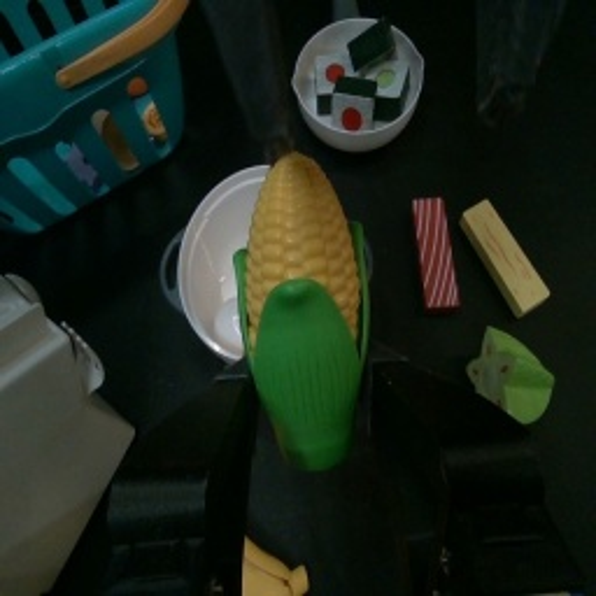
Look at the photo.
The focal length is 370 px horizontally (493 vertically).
The point at (101, 213) lies at roughly 30cm from the camera.
The point at (327, 40) lies at roughly 29cm from the camera.
The point at (71, 231) lies at roughly 30cm from the camera.
The point at (369, 557) lies at roughly 21cm from the camera.
The point at (108, 457) lies at roughly 22cm from the camera.
